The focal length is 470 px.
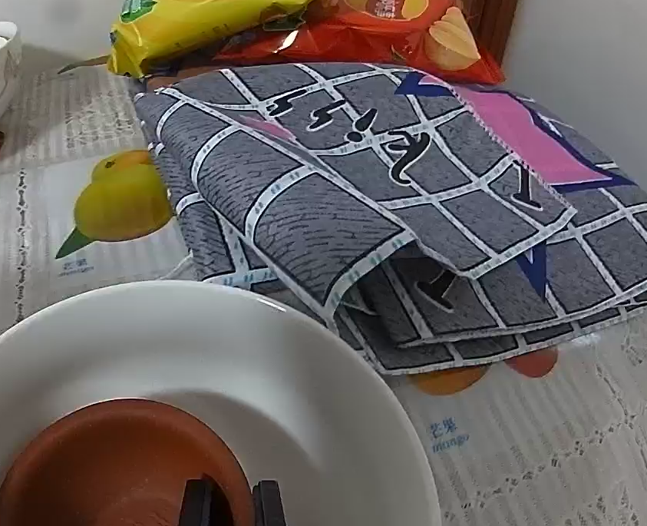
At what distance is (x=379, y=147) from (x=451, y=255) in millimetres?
74

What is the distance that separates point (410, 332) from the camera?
0.161 meters

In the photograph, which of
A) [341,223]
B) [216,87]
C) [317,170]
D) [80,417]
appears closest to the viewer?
[80,417]

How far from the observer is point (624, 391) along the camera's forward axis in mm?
194

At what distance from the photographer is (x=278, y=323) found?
0.116m

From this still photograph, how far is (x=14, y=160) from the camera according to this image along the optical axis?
0.249 meters

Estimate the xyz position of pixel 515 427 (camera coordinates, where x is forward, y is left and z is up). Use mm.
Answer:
(170, -79, -60)

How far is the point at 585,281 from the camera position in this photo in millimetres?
206

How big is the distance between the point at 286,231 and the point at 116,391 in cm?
6.5

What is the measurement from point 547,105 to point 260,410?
478 mm

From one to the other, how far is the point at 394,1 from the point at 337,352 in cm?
32.0

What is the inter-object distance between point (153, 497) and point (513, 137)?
252mm

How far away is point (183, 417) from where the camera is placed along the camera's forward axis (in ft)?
0.353

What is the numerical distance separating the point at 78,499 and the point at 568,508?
173 millimetres

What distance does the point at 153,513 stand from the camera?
102 mm

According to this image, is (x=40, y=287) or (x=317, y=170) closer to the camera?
(x=317, y=170)

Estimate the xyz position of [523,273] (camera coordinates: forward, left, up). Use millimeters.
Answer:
(203, -91, -1)

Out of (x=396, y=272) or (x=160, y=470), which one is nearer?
(x=160, y=470)

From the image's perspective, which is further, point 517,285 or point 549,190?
point 549,190

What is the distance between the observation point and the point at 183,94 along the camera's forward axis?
0.211 metres

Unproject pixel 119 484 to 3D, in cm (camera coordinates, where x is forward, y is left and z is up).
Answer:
(10.3, 5.2, -5.6)

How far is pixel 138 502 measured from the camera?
103mm

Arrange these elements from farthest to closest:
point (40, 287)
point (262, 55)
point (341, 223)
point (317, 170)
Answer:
1. point (262, 55)
2. point (40, 287)
3. point (317, 170)
4. point (341, 223)
